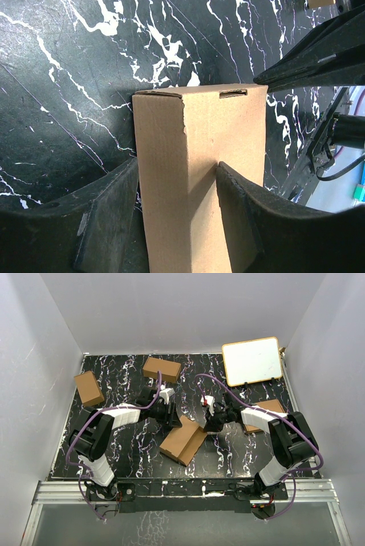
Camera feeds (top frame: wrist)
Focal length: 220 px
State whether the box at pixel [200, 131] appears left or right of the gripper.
right
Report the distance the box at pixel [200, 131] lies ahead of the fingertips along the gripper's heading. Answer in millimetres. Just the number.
5
